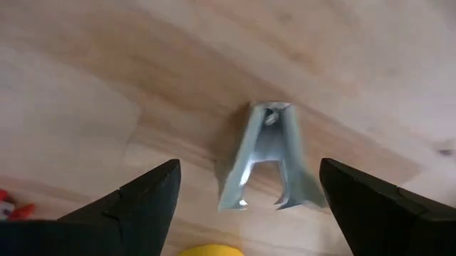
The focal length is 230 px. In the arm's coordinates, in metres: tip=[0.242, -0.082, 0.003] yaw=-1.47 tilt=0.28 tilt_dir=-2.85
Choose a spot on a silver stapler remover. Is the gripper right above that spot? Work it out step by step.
Silver stapler remover: at (271, 139)
Where the gripper would land: (253, 159)
Gap right in the image ≈ 0.009 m
Gap up in the image ≈ 0.009 m
Image right, in the arm's axes = (cos(yaw), sin(yaw)) = (cos(-1.47), sin(-1.47)) = (0.101, -0.995)
Image up, in the arm's axes = (-sin(yaw), cos(yaw)) = (0.995, 0.101)
Move = gap right · image right + gap up · image up = 0.009 · (0.101, -0.995) + 0.009 · (0.995, 0.101) = (0.010, -0.008) m
New position = tip + move = (0.242, -0.082) + (0.010, -0.008) = (0.252, -0.090) m
Length of the move = √(0.010² + (-0.008)²) = 0.013 m
Lined up (within 0.02 m)? 0.013 < 0.02, so yes
